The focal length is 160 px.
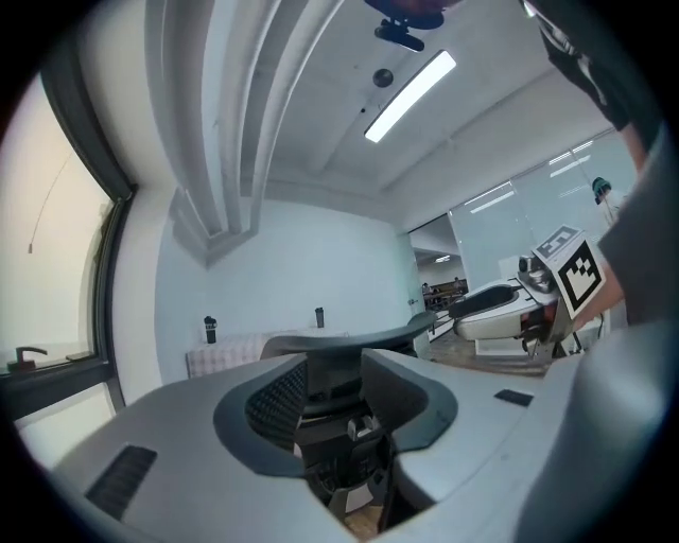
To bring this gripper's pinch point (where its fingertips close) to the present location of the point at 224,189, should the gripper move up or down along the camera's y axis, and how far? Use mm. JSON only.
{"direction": "up", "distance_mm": 691}

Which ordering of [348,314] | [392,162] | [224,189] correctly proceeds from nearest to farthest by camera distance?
[224,189] → [348,314] → [392,162]

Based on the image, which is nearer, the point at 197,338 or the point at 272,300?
the point at 197,338

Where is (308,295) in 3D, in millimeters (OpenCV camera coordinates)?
(-400, 305, 1958)

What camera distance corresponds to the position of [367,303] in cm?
236.2

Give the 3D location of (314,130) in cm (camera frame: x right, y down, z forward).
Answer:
(-36.2, -197.8, 181.2)

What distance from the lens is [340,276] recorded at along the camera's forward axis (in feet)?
7.334

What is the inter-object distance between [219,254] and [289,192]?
131.8 cm

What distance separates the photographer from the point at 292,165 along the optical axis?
2.318 m

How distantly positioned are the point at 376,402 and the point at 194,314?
166.3 cm

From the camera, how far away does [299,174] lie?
7.716ft

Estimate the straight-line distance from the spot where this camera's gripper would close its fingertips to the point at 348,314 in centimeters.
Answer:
213.8

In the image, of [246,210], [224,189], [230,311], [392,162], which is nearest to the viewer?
[224,189]

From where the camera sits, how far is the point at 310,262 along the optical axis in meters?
2.062

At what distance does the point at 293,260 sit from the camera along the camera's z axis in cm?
195.8

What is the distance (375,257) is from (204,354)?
2497 millimetres

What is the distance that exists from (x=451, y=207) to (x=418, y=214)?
0.653m

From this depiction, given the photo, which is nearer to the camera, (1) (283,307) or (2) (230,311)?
(2) (230,311)

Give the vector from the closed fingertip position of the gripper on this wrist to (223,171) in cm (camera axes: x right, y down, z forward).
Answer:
(-80.8, -73.8, 73.4)

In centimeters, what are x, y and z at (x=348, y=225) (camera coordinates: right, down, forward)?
(13.2, -73.5, 250.6)

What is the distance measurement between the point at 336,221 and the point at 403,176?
6.285 ft

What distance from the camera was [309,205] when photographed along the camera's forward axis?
7.352 ft

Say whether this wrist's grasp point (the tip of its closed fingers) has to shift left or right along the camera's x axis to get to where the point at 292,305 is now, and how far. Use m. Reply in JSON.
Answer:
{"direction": "left", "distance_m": 0.579}

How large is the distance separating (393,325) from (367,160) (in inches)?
115.32

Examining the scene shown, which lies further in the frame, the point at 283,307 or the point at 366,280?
the point at 366,280

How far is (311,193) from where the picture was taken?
2.373 metres

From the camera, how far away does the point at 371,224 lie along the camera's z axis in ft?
9.097
